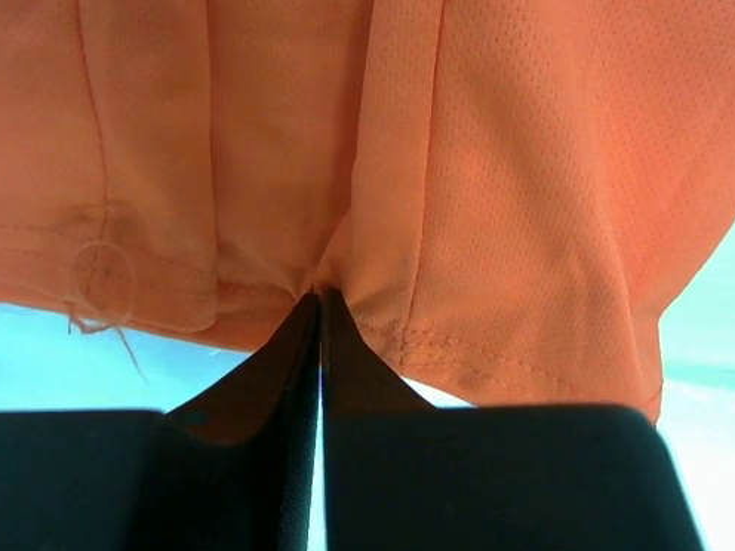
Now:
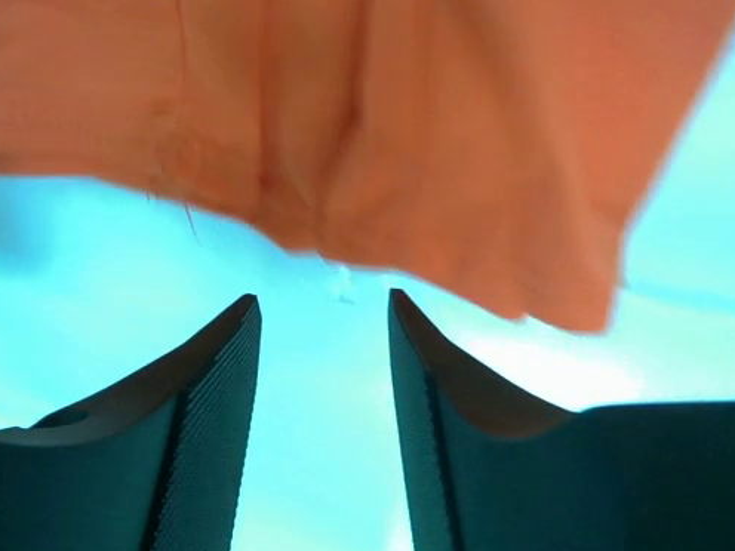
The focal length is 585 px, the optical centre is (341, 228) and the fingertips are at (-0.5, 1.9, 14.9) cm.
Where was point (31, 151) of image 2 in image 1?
out of view
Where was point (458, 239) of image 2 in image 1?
[473, 345]
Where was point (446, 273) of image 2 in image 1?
[458, 384]
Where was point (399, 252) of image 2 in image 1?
[400, 357]
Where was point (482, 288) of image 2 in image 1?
[502, 401]
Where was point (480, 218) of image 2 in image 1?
[501, 323]
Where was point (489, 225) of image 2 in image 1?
[513, 331]
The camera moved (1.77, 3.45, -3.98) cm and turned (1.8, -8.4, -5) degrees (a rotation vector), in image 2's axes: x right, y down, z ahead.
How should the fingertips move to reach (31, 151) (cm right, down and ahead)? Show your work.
Same point in image 1: out of view, so can't triangulate
Estimated depth ≈ 20.0 cm
Right of the camera = (x - centre x) × depth / focal length = (31 - 341) × 20.0 / 585 = -10.6 cm
Down from the camera = (y - centre y) × depth / focal length = (151 - 228) × 20.0 / 585 = -2.6 cm
From the fingertips = (right, down, depth) - fingertips = (-10.6, -2.6, 20.0) - (-0.5, 1.9, 14.9) = (-10.1, -4.5, 5.1) cm
Would closing now pinch that exact spot? no
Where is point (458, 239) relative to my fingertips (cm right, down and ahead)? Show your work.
Same point in image 1: (473, 345)
Lens distortion: small
Corrected for the turn = (473, 345) rotated by (-1.8, 8.4, 5) degrees = (556, 385)
Shift in y = 385 - 239 = 146 px
Pixels from centre = 385 - 228 = 157 px
Depth = (focal length × move down - pixels from centre × move ahead) / shift = (585 × 3.45 - 157 × (-3.98)) / 146 = (2018.25 - (-624.86)) / 146 = 2643.11 / 146 = 18.1 cm
Right of the camera = (x - centre x) × depth / focal length = (458 - 341) × 18.1 / 585 = 3.6 cm
Down from the camera = (y - centre y) × depth / focal length = (239 - 228) × 18.1 / 585 = 0.3 cm
From the fingertips = (right, down, depth) - fingertips = (3.6, 0.3, 18.1) - (-0.5, 1.9, 14.9) = (4.1, -1.6, 3.2) cm
Would closing now pinch that exact spot? no
